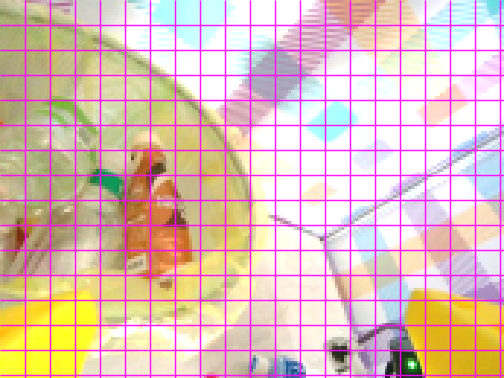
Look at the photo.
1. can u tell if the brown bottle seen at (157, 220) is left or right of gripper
left
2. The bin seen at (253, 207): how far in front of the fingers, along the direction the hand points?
18.3 cm
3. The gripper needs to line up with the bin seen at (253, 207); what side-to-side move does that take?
right: 0.5 cm
